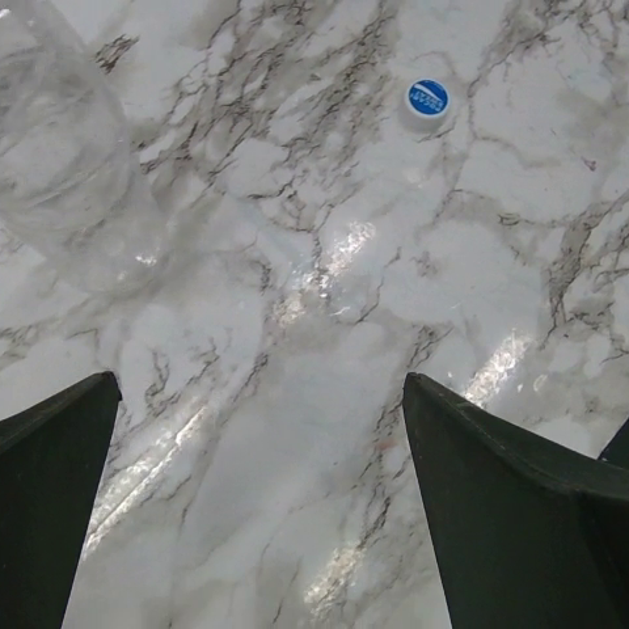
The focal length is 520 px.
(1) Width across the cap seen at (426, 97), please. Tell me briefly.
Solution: 27mm
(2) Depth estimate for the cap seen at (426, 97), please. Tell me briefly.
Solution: Depth: 310mm.
